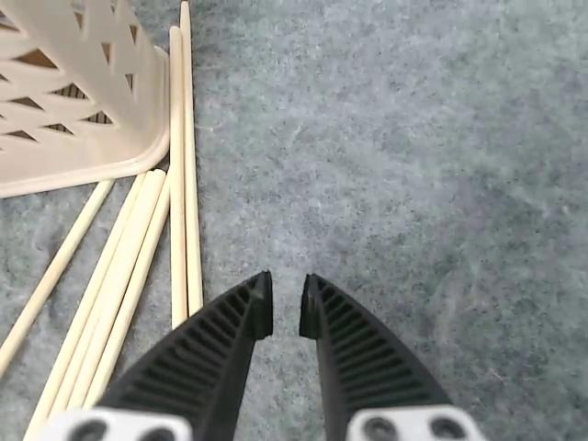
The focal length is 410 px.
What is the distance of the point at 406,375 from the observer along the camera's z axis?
0.293 feet

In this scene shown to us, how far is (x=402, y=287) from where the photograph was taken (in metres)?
0.160

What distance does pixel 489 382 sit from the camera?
144mm

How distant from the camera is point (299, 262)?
16.9cm

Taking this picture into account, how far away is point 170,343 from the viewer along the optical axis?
0.314ft

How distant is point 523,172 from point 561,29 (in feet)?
0.241

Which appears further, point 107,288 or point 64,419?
point 107,288

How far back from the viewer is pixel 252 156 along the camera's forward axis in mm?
187

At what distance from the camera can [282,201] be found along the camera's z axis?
0.586ft

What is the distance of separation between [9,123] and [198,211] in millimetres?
76

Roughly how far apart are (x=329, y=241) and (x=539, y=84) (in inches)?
4.41

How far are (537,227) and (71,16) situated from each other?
178 millimetres

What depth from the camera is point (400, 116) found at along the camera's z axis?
182 millimetres

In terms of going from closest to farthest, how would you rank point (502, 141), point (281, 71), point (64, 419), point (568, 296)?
1. point (64, 419)
2. point (568, 296)
3. point (502, 141)
4. point (281, 71)

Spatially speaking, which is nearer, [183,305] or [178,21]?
[183,305]

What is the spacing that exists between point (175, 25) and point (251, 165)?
0.096 meters

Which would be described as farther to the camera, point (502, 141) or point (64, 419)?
point (502, 141)

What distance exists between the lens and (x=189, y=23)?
0.215 metres

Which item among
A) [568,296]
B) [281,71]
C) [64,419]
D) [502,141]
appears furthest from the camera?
[281,71]

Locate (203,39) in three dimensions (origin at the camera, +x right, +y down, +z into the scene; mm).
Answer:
(-51, -93, 214)

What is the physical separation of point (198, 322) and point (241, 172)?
0.095m

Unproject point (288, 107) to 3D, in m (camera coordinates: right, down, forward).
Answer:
(-0.007, -0.053, 0.193)

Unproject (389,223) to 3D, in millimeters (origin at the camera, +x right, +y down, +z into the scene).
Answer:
(35, 1, 168)
